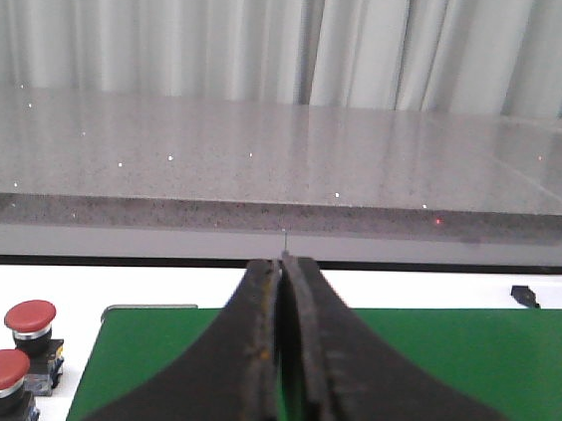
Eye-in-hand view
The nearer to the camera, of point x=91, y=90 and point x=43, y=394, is point x=43, y=394.
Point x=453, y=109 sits 126.8 centimeters from the camera.
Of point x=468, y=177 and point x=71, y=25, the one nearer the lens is point x=468, y=177.
